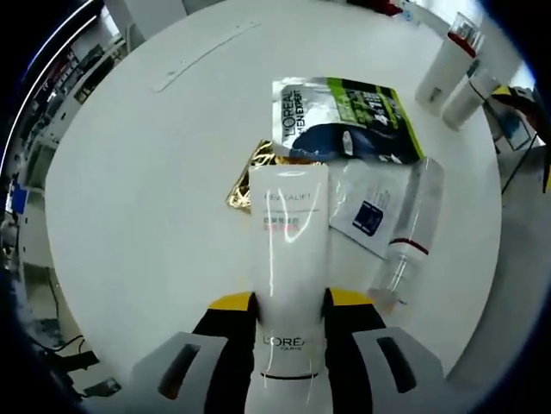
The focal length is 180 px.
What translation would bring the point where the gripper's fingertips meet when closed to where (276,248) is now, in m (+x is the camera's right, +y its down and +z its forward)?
(0.001, -0.025, -0.014)

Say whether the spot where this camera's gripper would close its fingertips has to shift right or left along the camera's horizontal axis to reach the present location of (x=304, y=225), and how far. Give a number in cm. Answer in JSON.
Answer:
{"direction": "right", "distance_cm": 1.8}

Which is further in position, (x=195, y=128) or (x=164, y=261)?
(x=195, y=128)

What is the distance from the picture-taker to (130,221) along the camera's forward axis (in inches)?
5.74

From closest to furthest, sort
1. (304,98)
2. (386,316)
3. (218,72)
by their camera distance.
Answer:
(386,316) < (304,98) < (218,72)

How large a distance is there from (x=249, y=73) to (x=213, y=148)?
0.400ft

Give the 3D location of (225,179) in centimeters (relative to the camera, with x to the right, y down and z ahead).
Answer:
(-4.6, -2.3, 14.9)

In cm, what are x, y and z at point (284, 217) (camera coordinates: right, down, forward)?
(0.3, 0.7, 11.5)

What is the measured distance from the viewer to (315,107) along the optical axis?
16.0cm

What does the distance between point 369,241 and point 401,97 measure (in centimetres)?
19.9

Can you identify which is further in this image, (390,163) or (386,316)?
(390,163)

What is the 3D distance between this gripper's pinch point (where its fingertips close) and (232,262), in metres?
0.035

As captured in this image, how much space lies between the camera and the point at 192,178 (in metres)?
0.152

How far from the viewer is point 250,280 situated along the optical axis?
0.128 m

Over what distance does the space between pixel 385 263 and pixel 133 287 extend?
0.234m

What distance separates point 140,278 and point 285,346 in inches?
5.75

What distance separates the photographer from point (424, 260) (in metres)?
0.097

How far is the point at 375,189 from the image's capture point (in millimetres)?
139

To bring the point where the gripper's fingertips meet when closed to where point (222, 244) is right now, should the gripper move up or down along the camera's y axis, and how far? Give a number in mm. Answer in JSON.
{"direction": "up", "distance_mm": 21}

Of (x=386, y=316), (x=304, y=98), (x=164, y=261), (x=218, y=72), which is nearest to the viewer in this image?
(x=386, y=316)

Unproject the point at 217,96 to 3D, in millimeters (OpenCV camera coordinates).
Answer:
(-73, -131, 179)

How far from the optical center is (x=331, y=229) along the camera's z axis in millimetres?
134

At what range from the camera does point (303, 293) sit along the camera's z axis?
3.90 inches

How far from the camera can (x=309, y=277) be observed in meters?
0.103

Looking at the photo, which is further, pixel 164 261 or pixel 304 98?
pixel 304 98

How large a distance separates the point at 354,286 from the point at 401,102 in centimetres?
22.5

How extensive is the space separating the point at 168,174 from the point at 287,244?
0.135 meters
